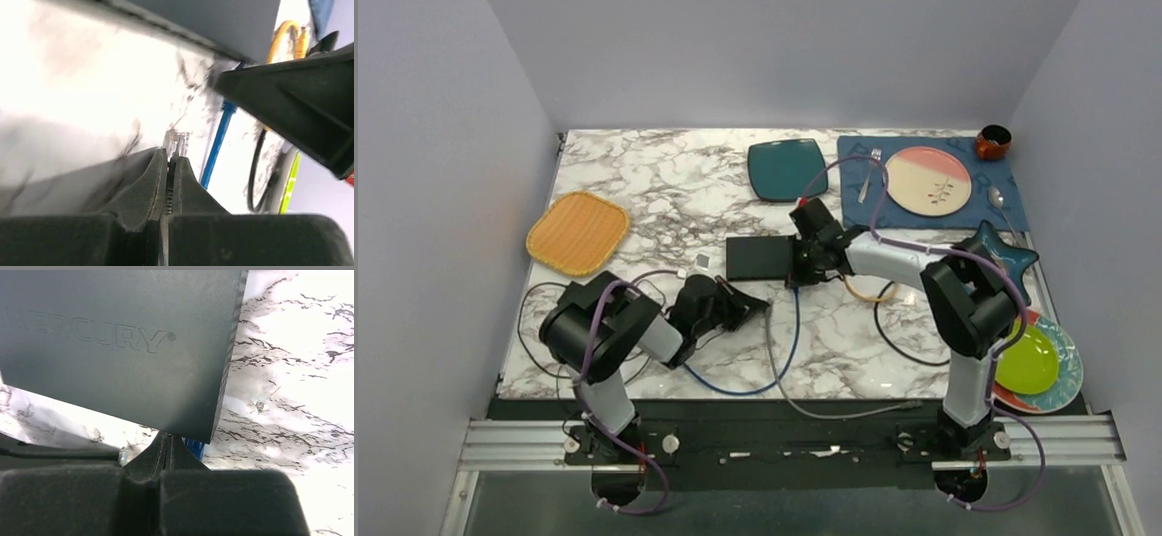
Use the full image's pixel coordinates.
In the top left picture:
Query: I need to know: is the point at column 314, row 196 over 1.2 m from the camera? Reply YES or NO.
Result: NO
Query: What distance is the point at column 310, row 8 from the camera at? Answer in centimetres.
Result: Approximately 44.1 cm.
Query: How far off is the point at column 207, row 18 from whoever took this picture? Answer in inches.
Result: Its depth is about 4.2 in.
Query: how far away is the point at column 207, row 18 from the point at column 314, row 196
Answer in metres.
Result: Estimated: 0.692 m.
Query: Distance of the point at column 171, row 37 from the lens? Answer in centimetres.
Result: The camera is 13.4 cm from the point at column 171, row 37.
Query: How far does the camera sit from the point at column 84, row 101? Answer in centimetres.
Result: Close to 10.0 cm.
